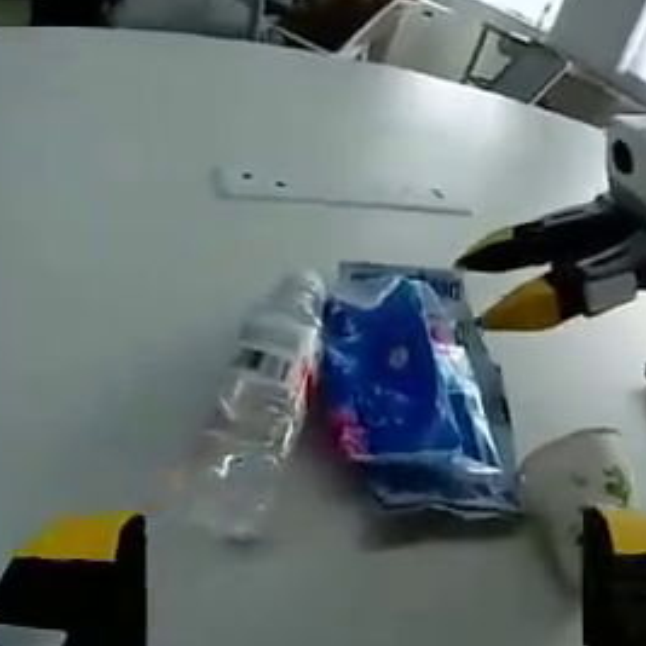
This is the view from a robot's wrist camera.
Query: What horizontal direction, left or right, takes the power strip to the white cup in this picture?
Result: right
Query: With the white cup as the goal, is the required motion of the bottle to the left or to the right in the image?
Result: right
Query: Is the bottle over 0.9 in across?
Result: yes
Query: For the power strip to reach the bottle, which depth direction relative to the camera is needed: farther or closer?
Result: closer
